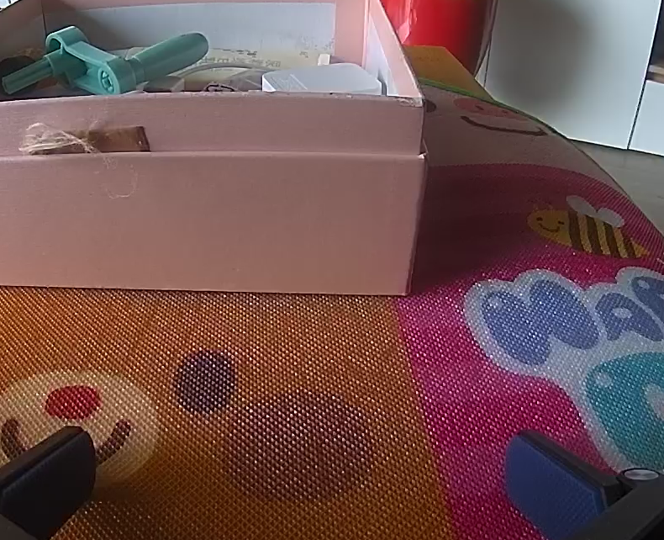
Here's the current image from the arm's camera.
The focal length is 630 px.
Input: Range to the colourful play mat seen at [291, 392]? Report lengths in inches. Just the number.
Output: 6.9
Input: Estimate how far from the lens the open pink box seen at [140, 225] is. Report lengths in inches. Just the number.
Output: 7.5
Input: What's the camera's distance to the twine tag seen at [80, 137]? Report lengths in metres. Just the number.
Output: 0.173
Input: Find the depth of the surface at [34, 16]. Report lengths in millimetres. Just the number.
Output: 314
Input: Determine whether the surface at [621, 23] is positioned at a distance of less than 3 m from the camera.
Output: Yes.
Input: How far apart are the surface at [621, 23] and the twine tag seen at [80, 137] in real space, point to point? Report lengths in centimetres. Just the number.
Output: 161.8
